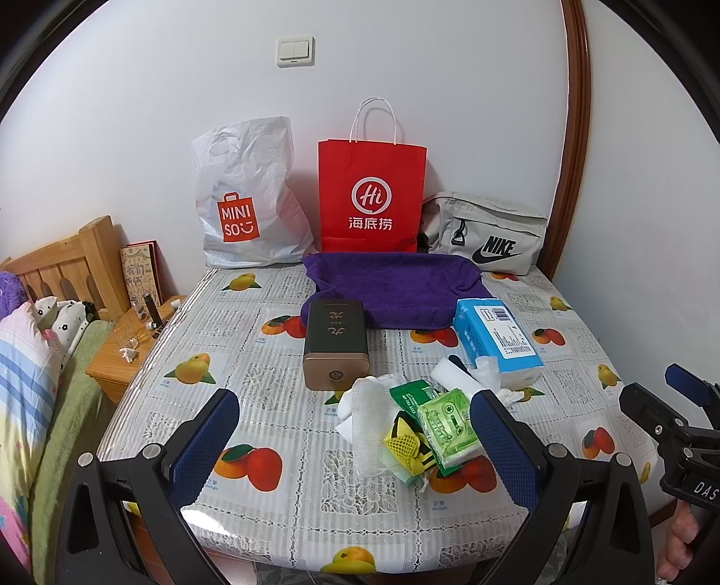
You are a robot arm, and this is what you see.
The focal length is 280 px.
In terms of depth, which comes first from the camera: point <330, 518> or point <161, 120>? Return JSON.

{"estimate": "point <330, 518>"}

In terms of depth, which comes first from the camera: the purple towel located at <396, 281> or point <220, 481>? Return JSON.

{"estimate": "point <220, 481>"}

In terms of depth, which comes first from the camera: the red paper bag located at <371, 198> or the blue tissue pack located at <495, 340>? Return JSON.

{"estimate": "blue tissue pack"}

